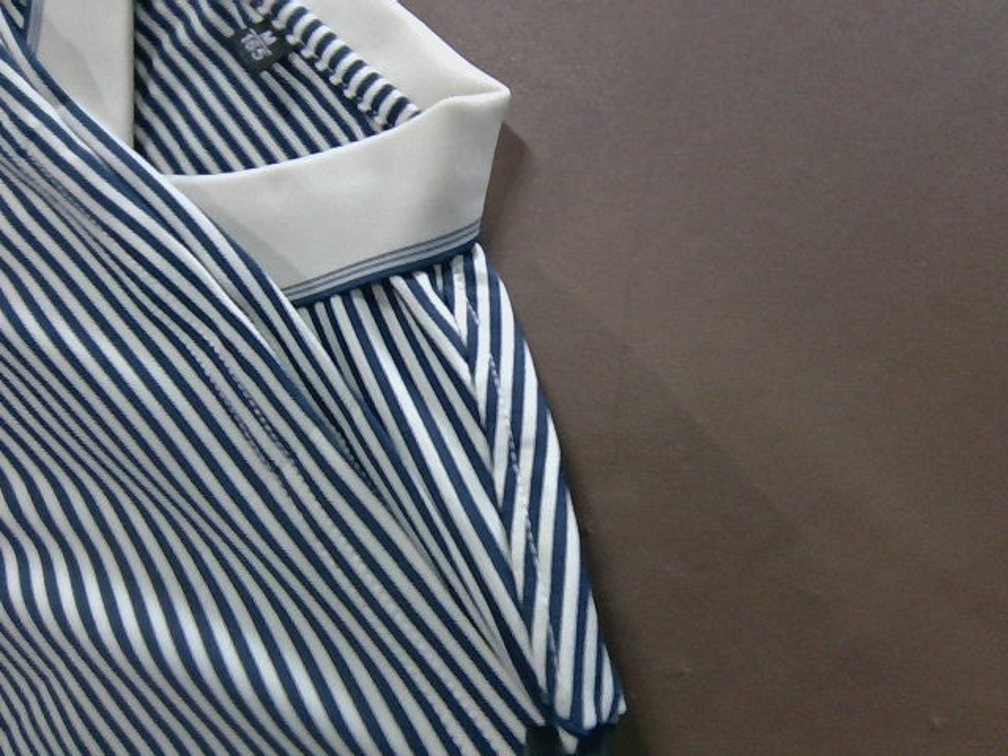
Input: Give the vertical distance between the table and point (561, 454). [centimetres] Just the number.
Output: 0.0
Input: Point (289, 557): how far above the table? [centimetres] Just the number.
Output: 1.6
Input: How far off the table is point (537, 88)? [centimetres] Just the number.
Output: 0.0
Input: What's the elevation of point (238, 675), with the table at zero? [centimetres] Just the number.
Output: 2.0
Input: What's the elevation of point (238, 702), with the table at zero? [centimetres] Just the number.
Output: 1.9
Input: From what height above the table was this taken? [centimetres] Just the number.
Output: 19.2
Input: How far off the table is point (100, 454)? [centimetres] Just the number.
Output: 1.6
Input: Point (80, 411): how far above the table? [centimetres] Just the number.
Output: 1.9
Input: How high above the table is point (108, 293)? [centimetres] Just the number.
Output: 1.9
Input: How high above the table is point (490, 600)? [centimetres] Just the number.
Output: 1.7
